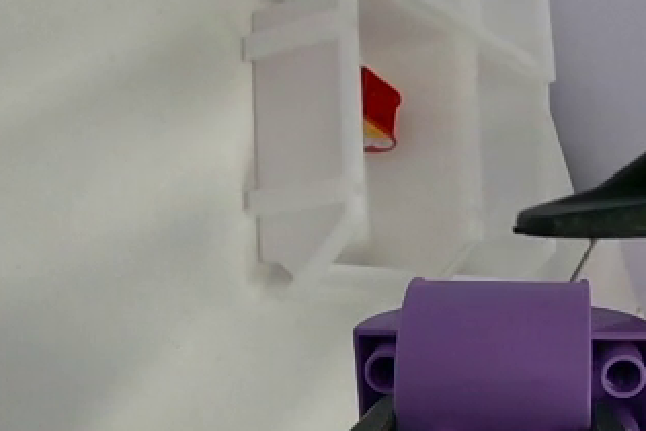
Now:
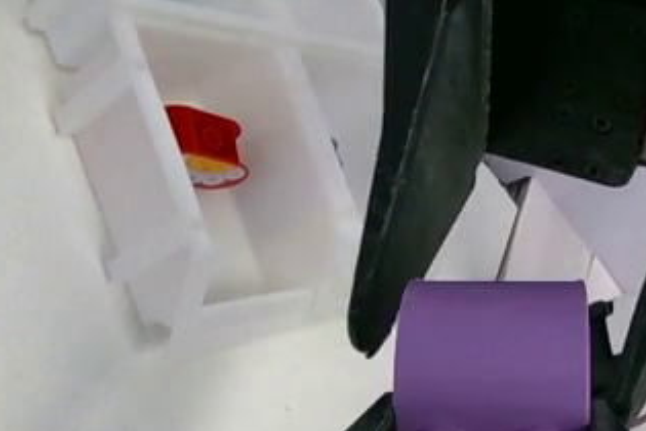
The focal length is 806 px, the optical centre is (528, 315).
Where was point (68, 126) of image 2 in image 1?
[253, 51]
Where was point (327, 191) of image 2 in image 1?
[464, 188]
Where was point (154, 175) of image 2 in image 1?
[329, 128]
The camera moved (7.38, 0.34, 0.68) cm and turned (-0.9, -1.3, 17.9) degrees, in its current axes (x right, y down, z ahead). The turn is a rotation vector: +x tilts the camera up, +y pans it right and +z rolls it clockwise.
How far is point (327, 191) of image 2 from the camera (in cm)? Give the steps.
In image 1: (464, 188)
Lens distortion: small
With the camera's turn undone = (464, 188) rotated by (0.9, 1.3, -17.9) degrees = (444, 198)
Disparity in x = 444 - 327 = 117 px
Pixels from centre = 444 - 528 = -84 px
Depth = (focal length · move right - pixels from centre · move ahead) / disparity = (806 · 7.38 - (-84) · 0.68) / 117 = (5948.28 - (-57.12)) / 117 = 6005.4 / 117 = 51.3 cm
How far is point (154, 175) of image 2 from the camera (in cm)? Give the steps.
In image 1: (329, 128)
Lens distortion: small
With the camera's turn undone = (329, 128) rotated by (0.9, 1.3, -17.9) degrees = (298, 183)
Disparity in x = 298 - 154 = 144 px
Pixels from centre = 298 - 528 = -230 px
Depth = (focal length · move right - pixels from centre · move ahead) / disparity = (806 · 7.38 - (-230) · 0.68) / 144 = (5948.28 - (-156.4)) / 144 = 6104.68 / 144 = 42.4 cm
